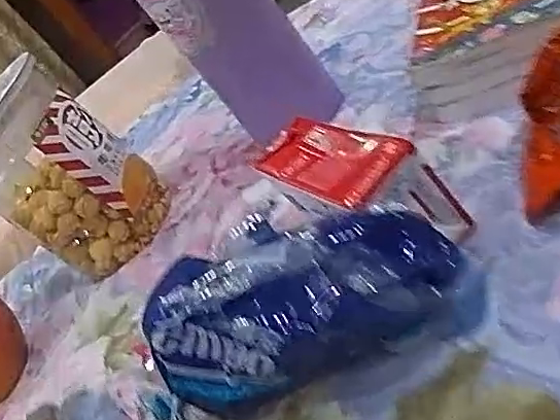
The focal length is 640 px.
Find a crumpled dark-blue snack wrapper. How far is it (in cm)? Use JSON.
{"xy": [310, 295], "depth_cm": 17.6}
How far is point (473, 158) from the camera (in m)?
0.259
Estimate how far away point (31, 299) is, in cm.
47.8
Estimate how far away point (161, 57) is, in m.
1.734
